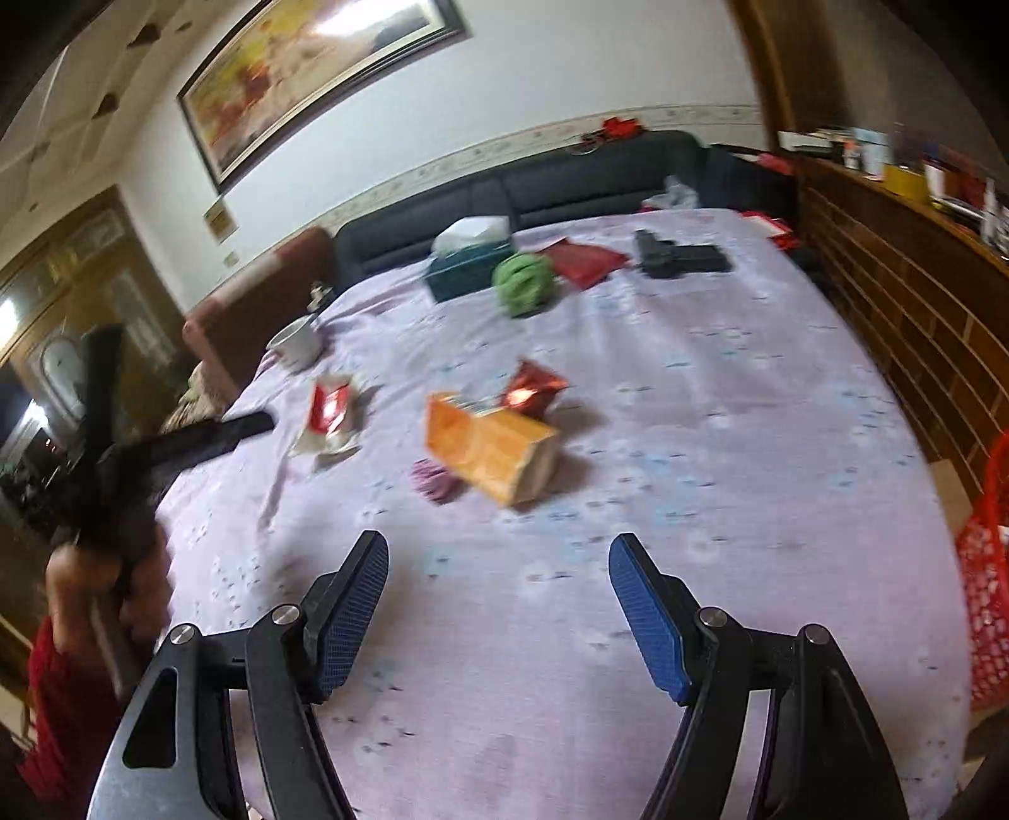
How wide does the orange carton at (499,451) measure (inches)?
2.2
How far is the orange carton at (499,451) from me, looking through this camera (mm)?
246
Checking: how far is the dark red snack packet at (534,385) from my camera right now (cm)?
26.8
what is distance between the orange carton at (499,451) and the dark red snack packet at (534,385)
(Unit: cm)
5.6
